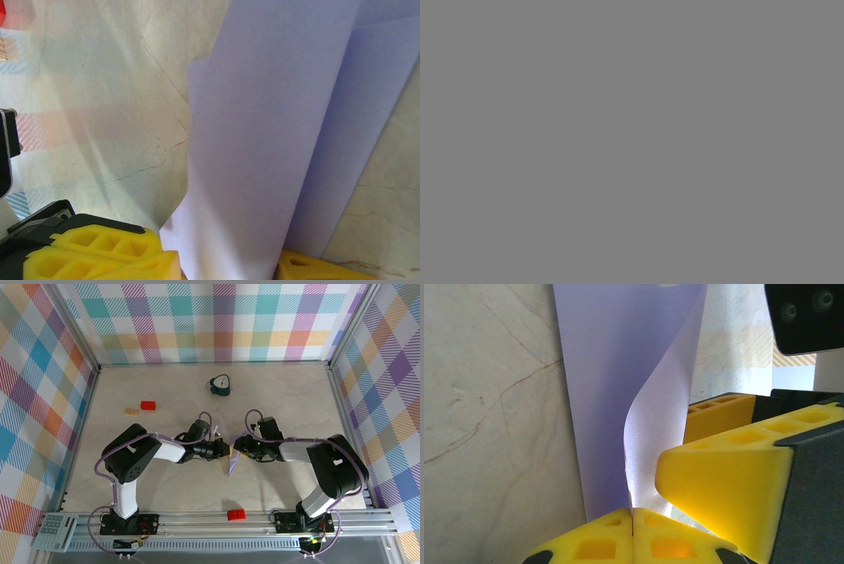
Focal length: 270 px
To center the gripper's aim on the folded paper near (278, 133), which vertical direction in the camera picture? -> Up
How far should the end effector advance along its axis to be level with the folded paper near (278, 133) (mm)? A rough figure will do. -> 7 mm
How far does the folded paper near (278, 133) sit to either side of the jaws (mm)? A rough figure will do. -> Right 15 mm
